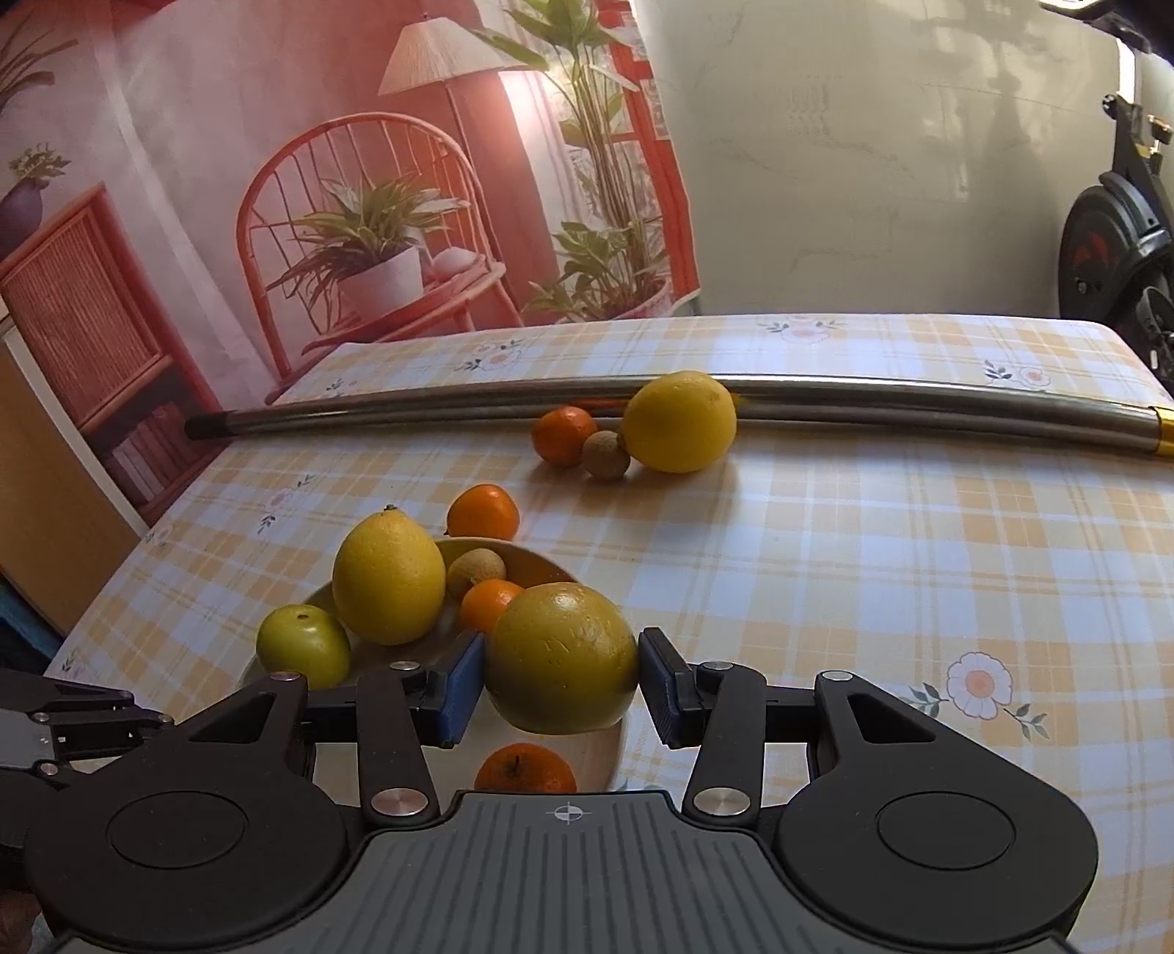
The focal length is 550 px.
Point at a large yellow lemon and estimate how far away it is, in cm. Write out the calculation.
Position in the image: (679, 425)
Edge pixels: (623, 438), (734, 408)
Size in pixels = sqrt((734 - 623)^2 + (438 - 408)^2) = 115 px
Real size ≈ 6.2 cm
Distance = focal length * real size / size in pixels = 550 * 6.2 / 115 = 29.7 cm
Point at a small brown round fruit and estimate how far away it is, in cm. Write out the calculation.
Position in the image: (605, 455)
Edge pixels: (606, 431), (606, 480)
Size in pixels = 480 - 431 = 49 px
Real size ≈ 2.8 cm
Distance = focal length * real size / size in pixels = 550 * 2.8 / 49 = 31.4 cm
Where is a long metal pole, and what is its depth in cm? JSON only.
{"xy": [996, 412], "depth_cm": 23.8}
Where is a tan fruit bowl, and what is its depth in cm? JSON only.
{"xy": [593, 753], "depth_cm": 18.7}
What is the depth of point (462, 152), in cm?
75.5
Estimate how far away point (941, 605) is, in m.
0.195
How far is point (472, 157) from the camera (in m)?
0.770
